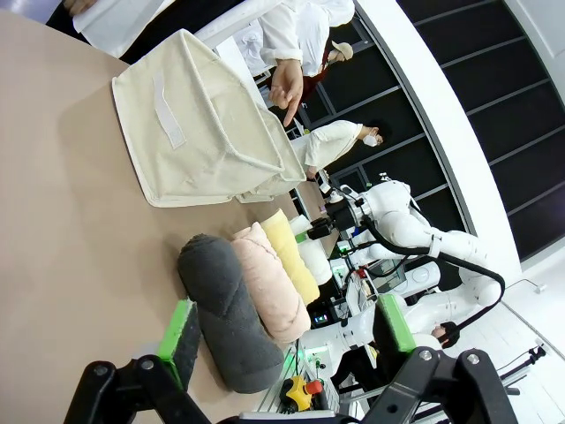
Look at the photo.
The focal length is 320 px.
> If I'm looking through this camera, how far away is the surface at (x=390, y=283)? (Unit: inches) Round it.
125 inches
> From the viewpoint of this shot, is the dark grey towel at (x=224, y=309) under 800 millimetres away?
Yes
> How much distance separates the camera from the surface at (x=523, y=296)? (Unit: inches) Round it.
124 inches
